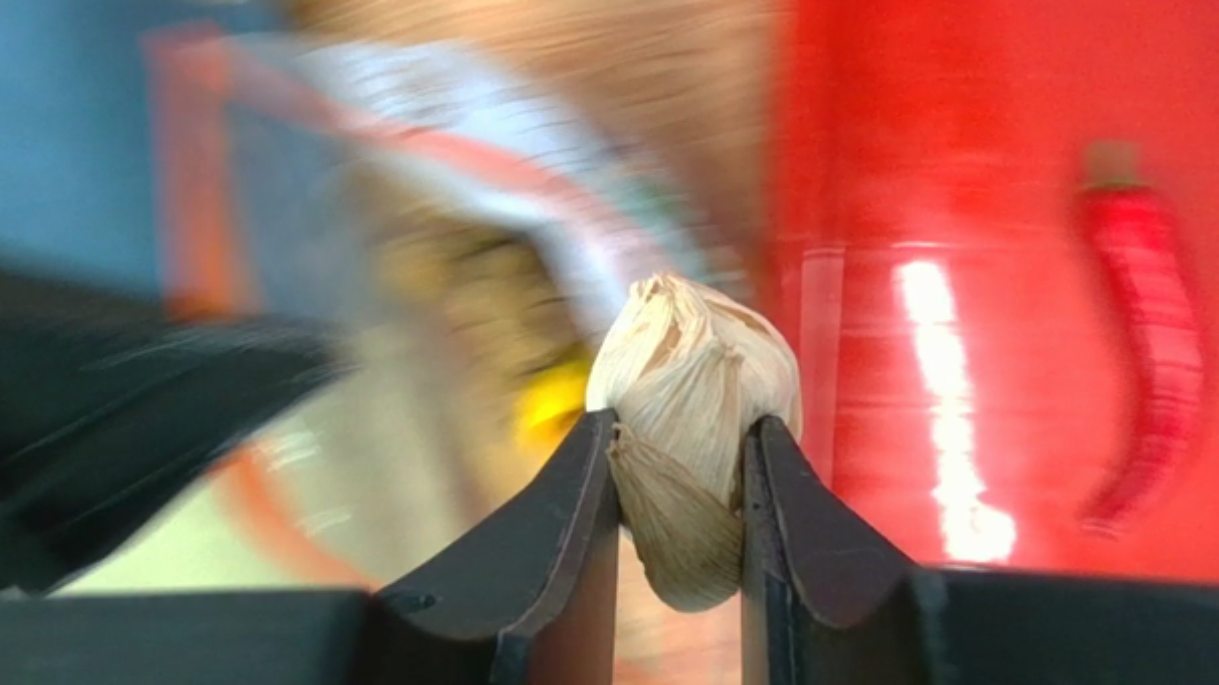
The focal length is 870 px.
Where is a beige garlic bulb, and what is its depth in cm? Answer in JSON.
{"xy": [693, 372], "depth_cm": 13.9}
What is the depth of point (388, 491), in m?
0.38
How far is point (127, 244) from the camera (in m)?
0.33
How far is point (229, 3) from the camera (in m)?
0.38
